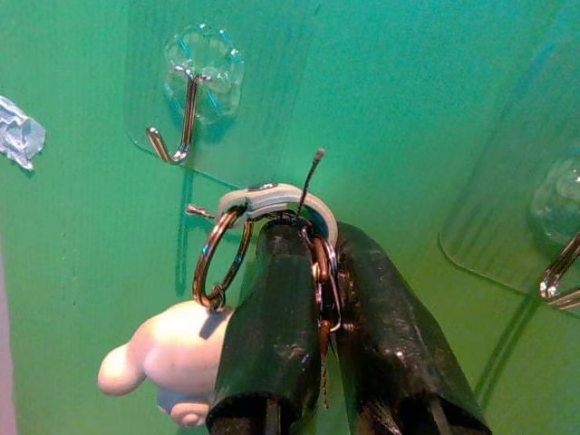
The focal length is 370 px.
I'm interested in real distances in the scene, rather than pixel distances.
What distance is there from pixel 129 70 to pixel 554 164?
12.1 cm

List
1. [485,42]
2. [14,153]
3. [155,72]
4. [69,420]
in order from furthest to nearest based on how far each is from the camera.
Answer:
1. [69,420]
2. [14,153]
3. [155,72]
4. [485,42]

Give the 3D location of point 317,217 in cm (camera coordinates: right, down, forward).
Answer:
(0.7, 0.1, 10.1)

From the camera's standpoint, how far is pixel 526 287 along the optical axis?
0.330 ft

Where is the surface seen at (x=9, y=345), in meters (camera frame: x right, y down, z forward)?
(-0.149, 0.070, 0.194)

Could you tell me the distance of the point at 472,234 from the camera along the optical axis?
0.325 ft

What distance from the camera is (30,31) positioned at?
0.121 meters

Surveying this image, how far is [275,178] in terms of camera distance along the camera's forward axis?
0.355 feet

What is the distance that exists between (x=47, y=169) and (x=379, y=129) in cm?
12.6

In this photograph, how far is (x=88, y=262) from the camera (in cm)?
15.0

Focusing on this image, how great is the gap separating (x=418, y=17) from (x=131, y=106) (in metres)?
0.087

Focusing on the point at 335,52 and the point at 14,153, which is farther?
the point at 14,153

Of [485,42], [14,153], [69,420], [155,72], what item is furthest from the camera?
[69,420]

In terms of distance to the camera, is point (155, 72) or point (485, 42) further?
point (155, 72)

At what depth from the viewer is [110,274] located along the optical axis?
148 millimetres

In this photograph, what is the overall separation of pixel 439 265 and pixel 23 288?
0.184 metres

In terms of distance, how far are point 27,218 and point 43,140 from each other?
0.041 m

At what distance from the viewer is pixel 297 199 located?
101 millimetres

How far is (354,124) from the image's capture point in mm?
97

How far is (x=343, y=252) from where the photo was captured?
9.1cm

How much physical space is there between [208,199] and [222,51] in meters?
0.045

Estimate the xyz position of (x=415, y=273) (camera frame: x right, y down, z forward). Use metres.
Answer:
(0.036, 0.017, 0.107)

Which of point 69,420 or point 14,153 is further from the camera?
point 69,420
